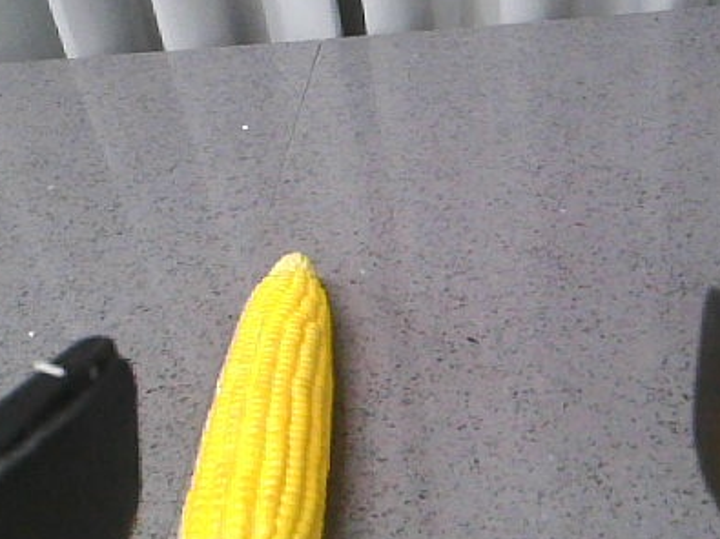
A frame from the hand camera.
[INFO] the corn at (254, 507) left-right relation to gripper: left
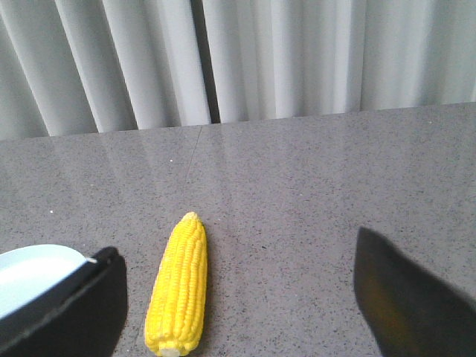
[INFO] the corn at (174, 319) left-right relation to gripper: left
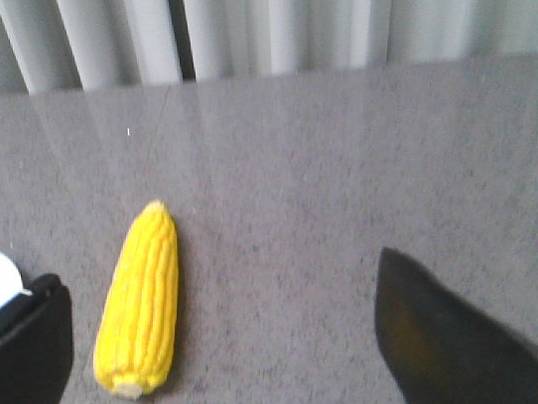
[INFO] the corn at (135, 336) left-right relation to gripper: left
